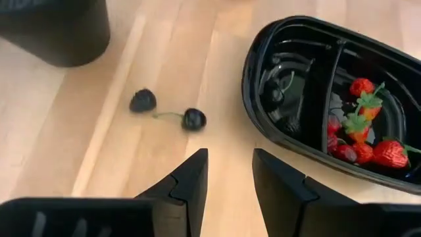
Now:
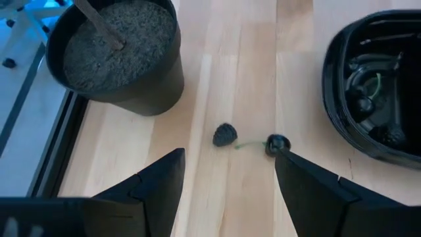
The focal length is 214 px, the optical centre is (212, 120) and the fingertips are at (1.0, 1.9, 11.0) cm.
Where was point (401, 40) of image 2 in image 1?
[314, 47]
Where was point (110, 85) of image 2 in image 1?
out of view
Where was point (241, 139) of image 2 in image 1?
[160, 109]
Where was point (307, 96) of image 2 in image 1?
[232, 79]
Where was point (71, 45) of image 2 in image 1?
out of view
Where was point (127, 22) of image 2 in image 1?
out of view
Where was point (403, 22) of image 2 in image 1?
[317, 31]
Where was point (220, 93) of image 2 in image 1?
[147, 58]
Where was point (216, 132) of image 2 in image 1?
[134, 97]
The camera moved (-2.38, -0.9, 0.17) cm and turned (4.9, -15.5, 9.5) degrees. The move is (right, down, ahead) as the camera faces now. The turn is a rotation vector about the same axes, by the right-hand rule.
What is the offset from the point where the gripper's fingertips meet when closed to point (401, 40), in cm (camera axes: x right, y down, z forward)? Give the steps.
Match in image 1: (314, 47)
Lens distortion: small, but the shift is too small to rely on once the turn is undone
Depth: about 22.2 cm
Right of the camera: about 19.9 cm
Down from the camera: about -8.4 cm
From the fingertips = (right, down, depth) - fingertips = (19.9, -8.4, 22.2) - (1.0, 1.9, 11.0) = (18.9, -10.3, 11.2) cm
Between the fingers? no
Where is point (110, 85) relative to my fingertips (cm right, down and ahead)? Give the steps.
Match in image 1: out of view, so can't triangulate
Depth: about 17.9 cm
Right of the camera = (x - centre x) * depth / focal length = (110 - 212) * 17.9 / 214 = -8.5 cm
Down from the camera = (y - centre y) * depth / focal length = (85 - 120) * 17.9 / 214 = -2.9 cm
From the fingertips = (right, down, depth) - fingertips = (-8.5, -2.9, 17.9) - (1.0, 1.9, 11.0) = (-9.5, -4.8, 6.9) cm
Between the fingers? no
